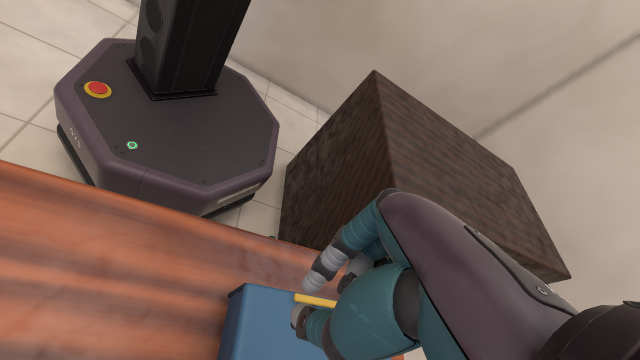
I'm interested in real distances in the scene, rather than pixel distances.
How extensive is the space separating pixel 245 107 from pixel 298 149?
461 millimetres

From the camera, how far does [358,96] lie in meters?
0.84

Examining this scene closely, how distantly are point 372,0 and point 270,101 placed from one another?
617 millimetres

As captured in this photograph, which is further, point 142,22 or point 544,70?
point 544,70

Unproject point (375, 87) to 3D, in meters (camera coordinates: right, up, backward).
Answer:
(0.155, 0.259, -0.772)

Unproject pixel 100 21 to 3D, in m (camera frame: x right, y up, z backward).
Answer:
(-0.813, 0.587, -1.020)

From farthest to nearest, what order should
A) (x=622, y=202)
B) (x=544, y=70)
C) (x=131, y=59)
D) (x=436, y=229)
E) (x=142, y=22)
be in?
(x=544, y=70) > (x=622, y=202) > (x=131, y=59) > (x=142, y=22) > (x=436, y=229)

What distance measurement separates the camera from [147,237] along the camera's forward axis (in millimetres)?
348

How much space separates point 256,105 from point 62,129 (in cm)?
48.7

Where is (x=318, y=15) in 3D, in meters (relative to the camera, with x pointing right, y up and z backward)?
(-0.006, 0.701, -1.174)

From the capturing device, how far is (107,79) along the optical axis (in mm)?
639

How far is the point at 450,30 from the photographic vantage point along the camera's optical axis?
3.979 feet

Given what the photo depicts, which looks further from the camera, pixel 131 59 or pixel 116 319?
pixel 131 59

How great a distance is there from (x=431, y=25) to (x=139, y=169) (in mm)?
1246

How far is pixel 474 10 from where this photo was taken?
1.15 m

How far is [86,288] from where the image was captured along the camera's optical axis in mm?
292

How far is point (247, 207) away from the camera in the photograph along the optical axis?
97.6 cm

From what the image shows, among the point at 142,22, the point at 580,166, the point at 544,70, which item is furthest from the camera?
the point at 544,70

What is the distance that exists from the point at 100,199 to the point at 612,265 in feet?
5.10

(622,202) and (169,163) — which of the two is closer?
(169,163)

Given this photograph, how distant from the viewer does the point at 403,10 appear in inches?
45.39

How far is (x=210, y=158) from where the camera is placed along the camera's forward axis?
689mm

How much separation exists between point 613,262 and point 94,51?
178.5 centimetres
